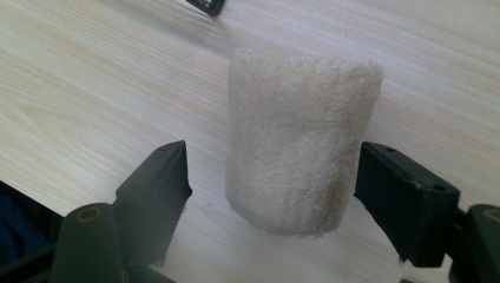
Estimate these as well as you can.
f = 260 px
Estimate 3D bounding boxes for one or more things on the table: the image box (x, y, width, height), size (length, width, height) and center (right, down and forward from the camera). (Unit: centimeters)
- black plastic object: [355, 143, 105, 125], [3.6, 2.2, 7.5], [6.1, 1.8, 11.9] cm

